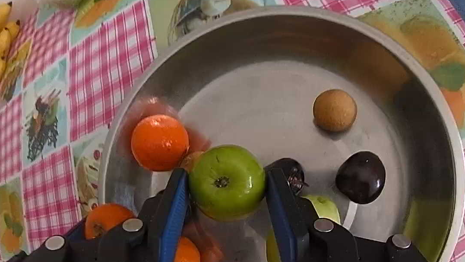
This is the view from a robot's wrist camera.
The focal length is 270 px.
### If this photo were mirrored side-to-side, on which side of centre would the green apple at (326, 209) be: left or right? Answer in JSON.
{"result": "left"}

### If a sideways scanning beam hits the green apple after the green fruit at (227, 179), is it travelling toward the left or right? Answer in JSON.
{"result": "right"}

